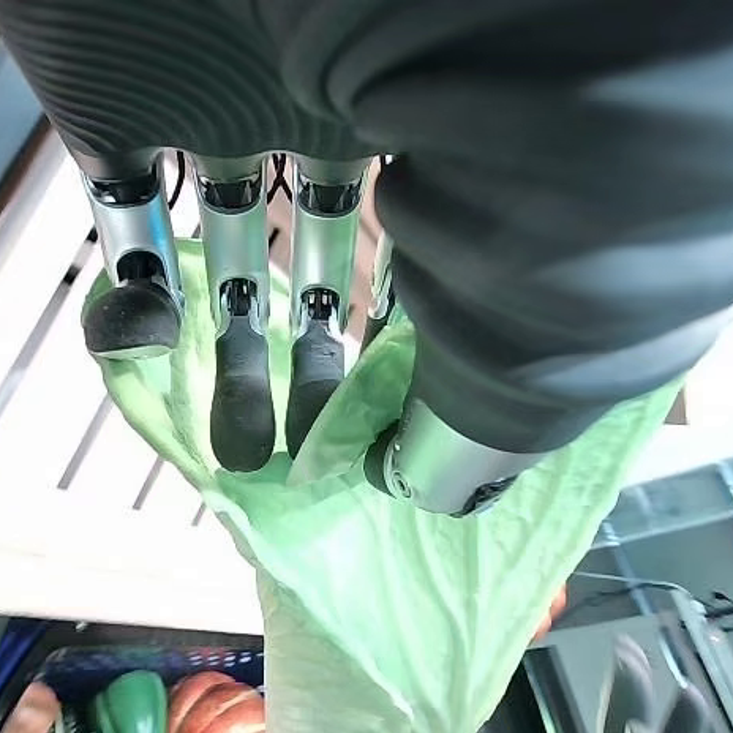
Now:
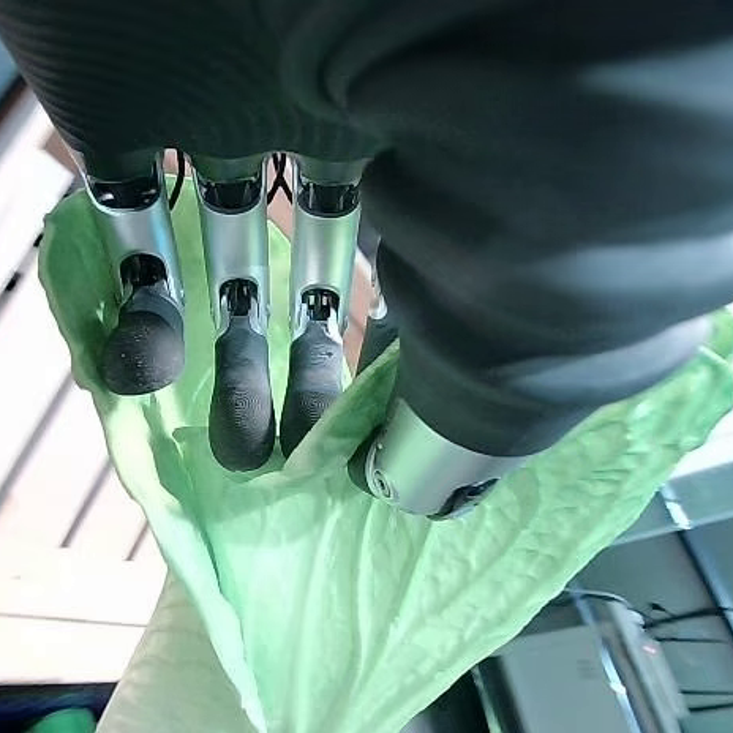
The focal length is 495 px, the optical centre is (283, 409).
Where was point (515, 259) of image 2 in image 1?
on the gripper
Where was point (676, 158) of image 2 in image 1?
on the gripper
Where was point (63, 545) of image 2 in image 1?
[135, 507]
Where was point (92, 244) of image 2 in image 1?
hidden
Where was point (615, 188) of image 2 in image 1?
on the gripper
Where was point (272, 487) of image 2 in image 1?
hidden
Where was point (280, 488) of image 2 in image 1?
hidden
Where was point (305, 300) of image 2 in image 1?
moved
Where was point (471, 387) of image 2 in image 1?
on the gripper
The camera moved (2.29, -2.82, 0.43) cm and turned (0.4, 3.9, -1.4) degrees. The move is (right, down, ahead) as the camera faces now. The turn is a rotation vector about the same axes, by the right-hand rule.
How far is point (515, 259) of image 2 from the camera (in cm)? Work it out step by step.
In image 1: it moves with the camera, so can't triangulate
Depth: about 4.8 cm
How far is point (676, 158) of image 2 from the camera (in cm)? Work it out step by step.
In image 1: it moves with the camera, so can't triangulate
Depth: about 3.9 cm
